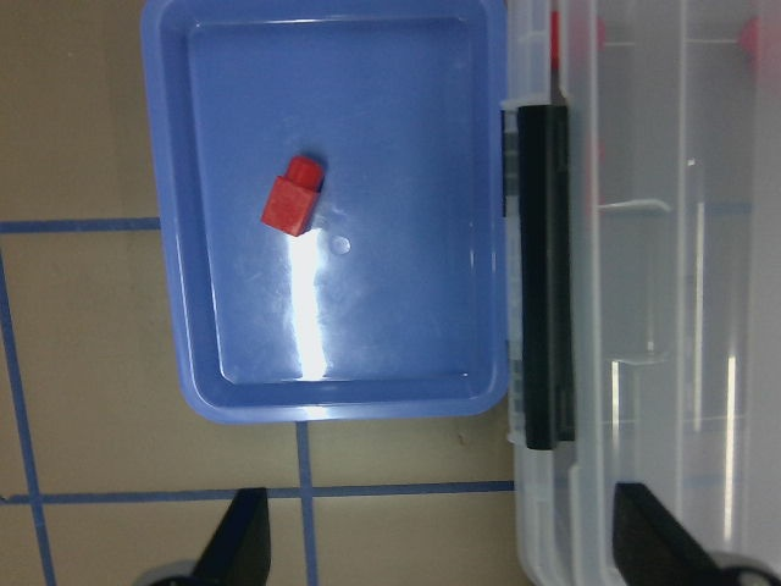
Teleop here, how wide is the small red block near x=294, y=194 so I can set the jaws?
1.2 in.
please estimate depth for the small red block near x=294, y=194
16.8 in.
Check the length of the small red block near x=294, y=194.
2.3 in.
